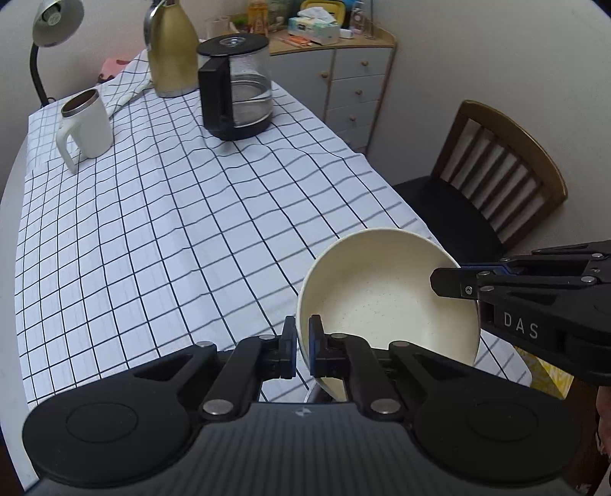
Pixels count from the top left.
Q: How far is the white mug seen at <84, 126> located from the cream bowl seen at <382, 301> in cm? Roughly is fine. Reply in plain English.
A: I'd say 59 centimetres.
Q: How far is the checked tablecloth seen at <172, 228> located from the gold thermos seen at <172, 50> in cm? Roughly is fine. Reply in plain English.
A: I'd say 46 centimetres.
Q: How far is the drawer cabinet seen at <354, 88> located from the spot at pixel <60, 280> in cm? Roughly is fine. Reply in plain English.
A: I'd say 112 centimetres.
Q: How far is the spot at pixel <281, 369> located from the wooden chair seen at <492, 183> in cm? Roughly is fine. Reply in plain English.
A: I'd say 103 centimetres.
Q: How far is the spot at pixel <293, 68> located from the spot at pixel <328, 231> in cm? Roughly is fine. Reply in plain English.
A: I'd say 68 centimetres.
